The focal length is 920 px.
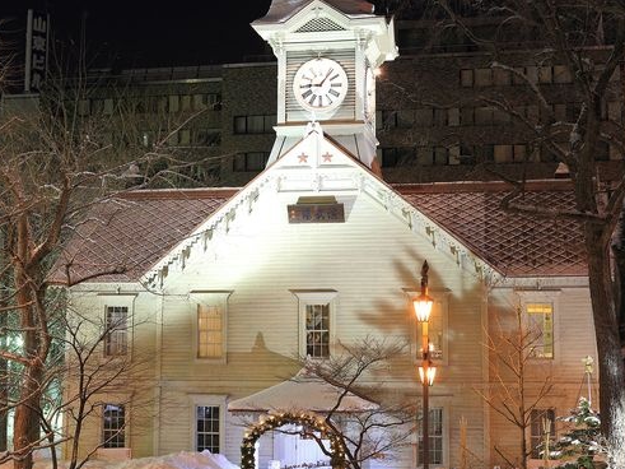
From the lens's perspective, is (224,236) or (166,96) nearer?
(224,236)

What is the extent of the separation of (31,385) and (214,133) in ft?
162

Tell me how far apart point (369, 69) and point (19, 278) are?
1688 cm

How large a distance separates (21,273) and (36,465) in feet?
28.8

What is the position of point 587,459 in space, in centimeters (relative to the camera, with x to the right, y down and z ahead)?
(632, 517, 2091)

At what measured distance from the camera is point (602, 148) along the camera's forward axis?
60396 millimetres

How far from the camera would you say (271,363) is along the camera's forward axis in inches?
1163

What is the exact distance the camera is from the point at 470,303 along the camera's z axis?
28519mm

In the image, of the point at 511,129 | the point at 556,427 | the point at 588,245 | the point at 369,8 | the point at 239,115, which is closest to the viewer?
the point at 588,245

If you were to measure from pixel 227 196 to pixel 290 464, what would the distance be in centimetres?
965

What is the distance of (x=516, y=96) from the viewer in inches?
2141

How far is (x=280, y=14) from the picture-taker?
33.2 meters

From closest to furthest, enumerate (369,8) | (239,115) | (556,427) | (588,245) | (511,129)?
(588,245), (556,427), (369,8), (511,129), (239,115)

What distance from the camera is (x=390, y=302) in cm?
2903

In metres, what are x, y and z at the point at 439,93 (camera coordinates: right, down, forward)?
(3.90, -4.31, 28.01)

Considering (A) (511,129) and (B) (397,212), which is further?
(A) (511,129)

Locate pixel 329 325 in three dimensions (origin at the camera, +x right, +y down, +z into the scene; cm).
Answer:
(53, 291, 2937)

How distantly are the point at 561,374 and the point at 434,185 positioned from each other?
314 inches

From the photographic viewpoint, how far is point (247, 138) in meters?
68.3

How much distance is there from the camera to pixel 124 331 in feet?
101

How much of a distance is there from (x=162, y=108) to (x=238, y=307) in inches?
1720

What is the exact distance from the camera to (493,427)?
2813 centimetres
